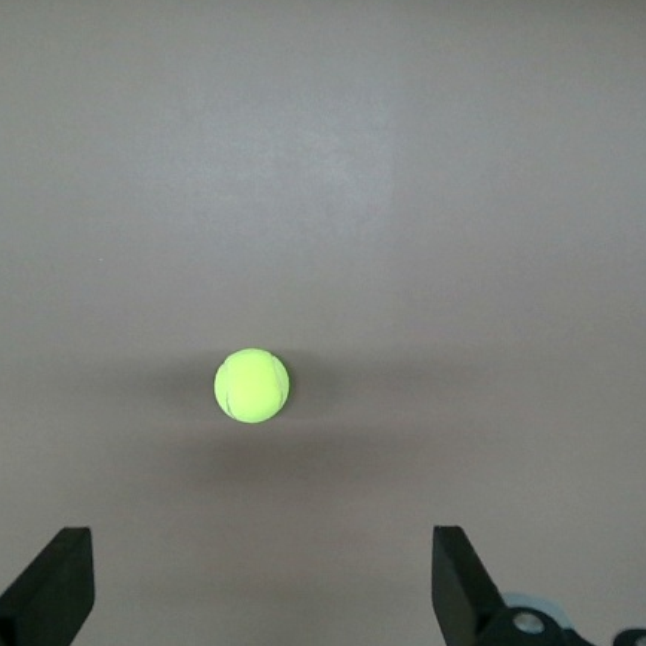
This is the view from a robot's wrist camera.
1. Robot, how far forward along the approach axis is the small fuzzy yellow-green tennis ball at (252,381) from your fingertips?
Roughly 31.0cm
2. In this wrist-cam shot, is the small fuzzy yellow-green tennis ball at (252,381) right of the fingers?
No
